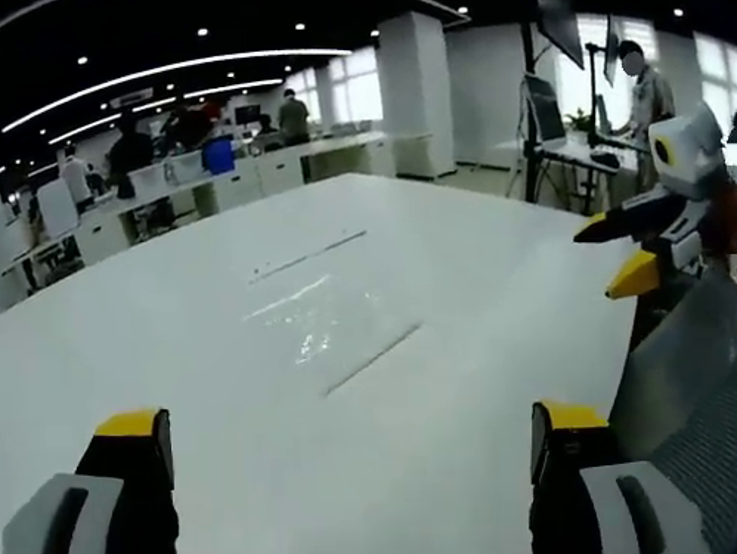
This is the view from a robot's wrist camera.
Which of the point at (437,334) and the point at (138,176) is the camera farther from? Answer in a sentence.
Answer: It's the point at (138,176).
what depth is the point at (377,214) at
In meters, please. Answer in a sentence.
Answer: The point at (377,214) sits about 0.83 m away.
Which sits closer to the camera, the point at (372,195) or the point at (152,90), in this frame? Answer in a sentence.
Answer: The closer one is the point at (372,195).
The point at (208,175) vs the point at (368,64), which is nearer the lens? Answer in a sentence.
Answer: That's the point at (208,175).
